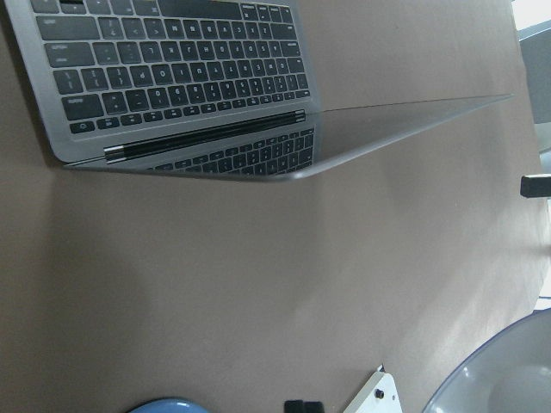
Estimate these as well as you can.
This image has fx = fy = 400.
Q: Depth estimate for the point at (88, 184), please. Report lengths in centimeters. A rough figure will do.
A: 29 centimetres
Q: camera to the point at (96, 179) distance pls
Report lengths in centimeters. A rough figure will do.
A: 30 centimetres
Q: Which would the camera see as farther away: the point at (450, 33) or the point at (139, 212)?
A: The point at (450, 33)
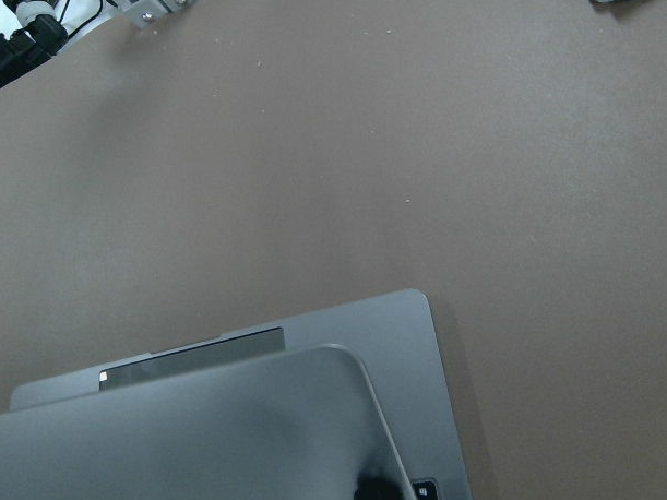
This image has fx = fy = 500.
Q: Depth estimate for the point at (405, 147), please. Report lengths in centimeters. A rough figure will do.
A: 31 centimetres
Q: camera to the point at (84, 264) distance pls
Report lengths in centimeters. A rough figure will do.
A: 38 centimetres
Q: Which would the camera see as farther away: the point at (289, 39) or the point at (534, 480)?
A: The point at (289, 39)
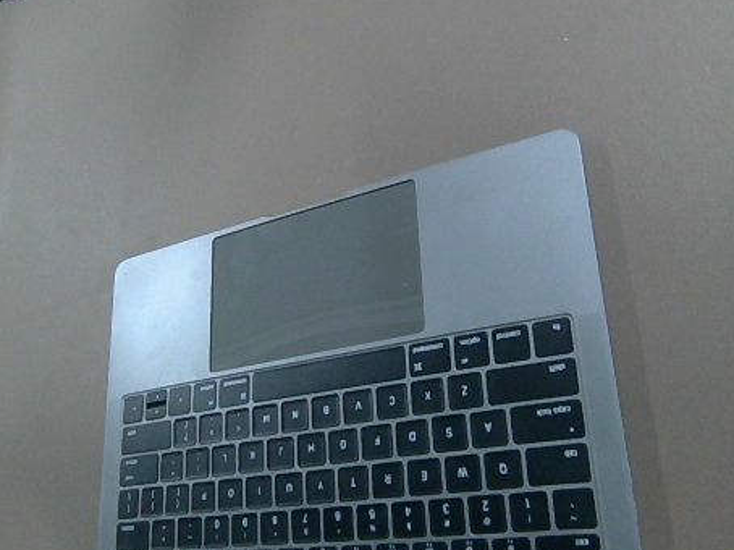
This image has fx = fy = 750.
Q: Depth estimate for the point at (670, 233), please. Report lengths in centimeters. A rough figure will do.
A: 34 centimetres
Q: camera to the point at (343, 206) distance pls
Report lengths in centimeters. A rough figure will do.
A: 42 centimetres
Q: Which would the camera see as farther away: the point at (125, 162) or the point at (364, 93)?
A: The point at (125, 162)
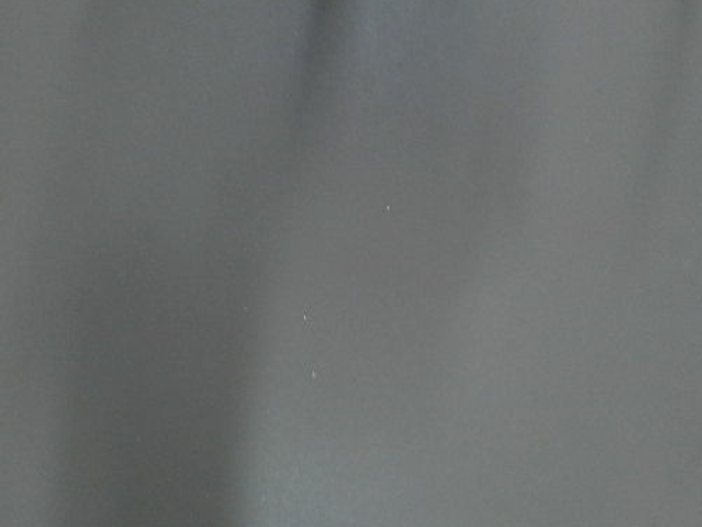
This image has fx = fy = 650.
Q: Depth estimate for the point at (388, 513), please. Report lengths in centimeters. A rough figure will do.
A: 35 centimetres
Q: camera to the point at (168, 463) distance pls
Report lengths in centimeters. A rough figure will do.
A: 35 centimetres
